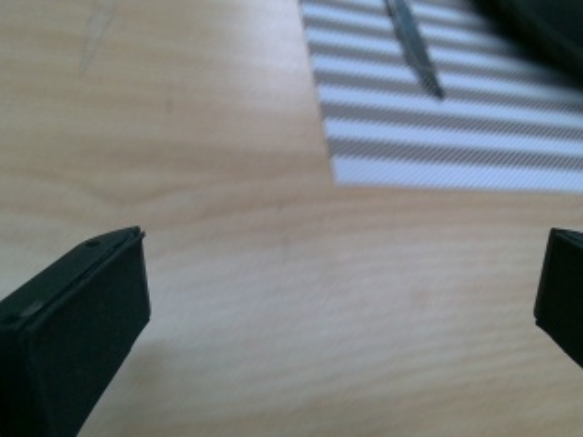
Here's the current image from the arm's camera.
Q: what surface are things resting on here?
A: They're on a light wood-look surface, partly covered by a striped sheet or mat.
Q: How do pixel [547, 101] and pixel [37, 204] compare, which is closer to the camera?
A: pixel [37, 204]
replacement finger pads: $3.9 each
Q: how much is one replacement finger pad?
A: One replacement finger pad costs $3.9.
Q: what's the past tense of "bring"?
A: brought
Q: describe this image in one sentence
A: A blurry view between two dark gripper fingers of a light wood-look surface, with a grey-and-white striped sheet or mat at the upper right holding a thin pointed item and part of a dark curved object.
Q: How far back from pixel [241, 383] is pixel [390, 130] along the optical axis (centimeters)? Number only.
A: 7.0
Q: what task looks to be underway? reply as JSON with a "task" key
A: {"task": "unclear, possibly arranging or picking up items on a striped mat"}
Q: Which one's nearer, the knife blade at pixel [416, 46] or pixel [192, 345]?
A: pixel [192, 345]
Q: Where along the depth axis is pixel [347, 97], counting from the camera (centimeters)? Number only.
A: 20.4
